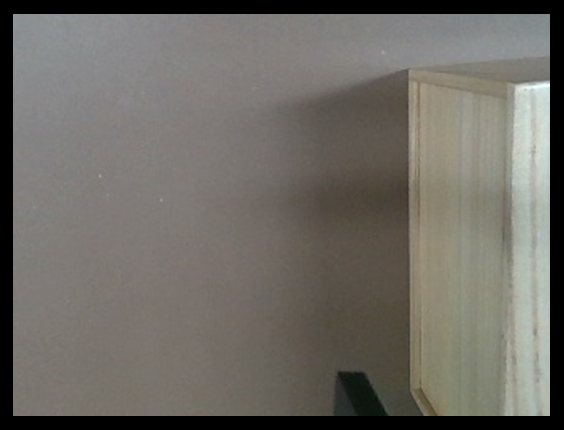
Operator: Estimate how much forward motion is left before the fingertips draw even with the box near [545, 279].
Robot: 248 millimeters
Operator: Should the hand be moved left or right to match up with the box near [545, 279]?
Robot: right
